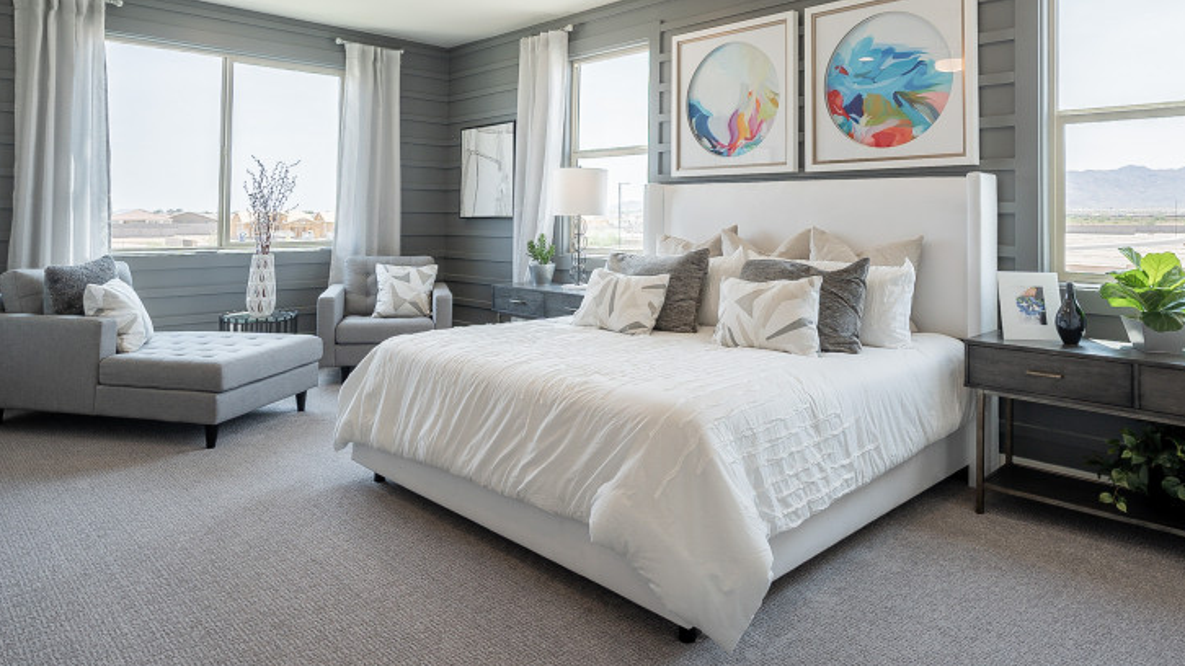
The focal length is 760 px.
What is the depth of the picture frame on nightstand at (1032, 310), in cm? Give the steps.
Edge pixels: (1028, 272), (1028, 340)
Physical size ≈ 28.8 cm
Apparent size = 340 − 272 = 68 px
Depth = focal length × physical size ÷ apparent size = 760 × 28.8 ÷ 68 = 321.9 cm
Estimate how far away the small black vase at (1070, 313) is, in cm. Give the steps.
Edge pixels: (1070, 282), (1070, 346)
Physical size ≈ 25.3 cm
Apparent size = 346 − 282 = 64 px
Depth = focal length × physical size ÷ apparent size = 760 × 25.3 ÷ 64 = 300.4 cm
